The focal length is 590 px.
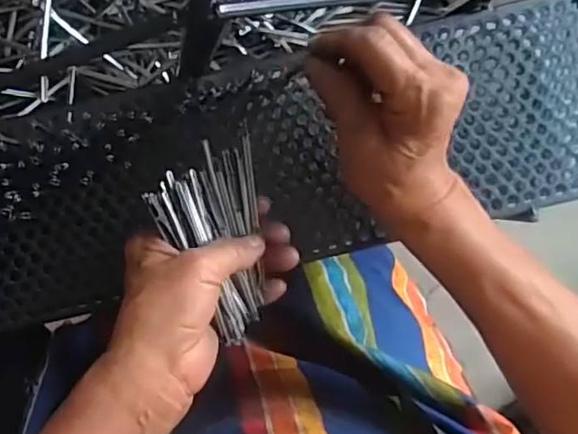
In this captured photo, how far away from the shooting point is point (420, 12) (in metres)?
0.509

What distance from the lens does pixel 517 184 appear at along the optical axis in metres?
0.452

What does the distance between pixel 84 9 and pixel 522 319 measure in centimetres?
35.4

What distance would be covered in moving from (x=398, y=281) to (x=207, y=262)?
0.902ft

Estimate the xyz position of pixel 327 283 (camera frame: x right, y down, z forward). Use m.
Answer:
(0.028, 0.054, 0.508)

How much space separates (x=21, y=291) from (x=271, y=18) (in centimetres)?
28.1

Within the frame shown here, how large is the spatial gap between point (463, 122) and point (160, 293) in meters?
0.253

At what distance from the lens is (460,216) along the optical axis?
366mm

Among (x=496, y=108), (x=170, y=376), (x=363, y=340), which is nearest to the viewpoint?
(x=170, y=376)

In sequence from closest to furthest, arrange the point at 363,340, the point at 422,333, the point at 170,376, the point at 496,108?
the point at 170,376 → the point at 496,108 → the point at 363,340 → the point at 422,333

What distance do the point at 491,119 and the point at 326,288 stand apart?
0.587 ft

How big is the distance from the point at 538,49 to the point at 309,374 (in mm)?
289

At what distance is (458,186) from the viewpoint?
374 mm

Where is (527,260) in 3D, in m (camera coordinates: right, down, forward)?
(0.134, 0.024, 0.375)

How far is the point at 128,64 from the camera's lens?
43.0 centimetres

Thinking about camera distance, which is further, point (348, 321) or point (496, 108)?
point (348, 321)

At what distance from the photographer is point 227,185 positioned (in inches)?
14.26

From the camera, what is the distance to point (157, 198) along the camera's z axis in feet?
1.093

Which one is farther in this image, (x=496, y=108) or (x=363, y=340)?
(x=363, y=340)

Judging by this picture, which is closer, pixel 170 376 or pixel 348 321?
pixel 170 376

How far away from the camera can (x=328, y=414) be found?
0.421 meters

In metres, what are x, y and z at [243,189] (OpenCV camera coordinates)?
(-0.030, -0.017, 0.366)

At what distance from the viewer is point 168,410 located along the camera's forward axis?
318 mm
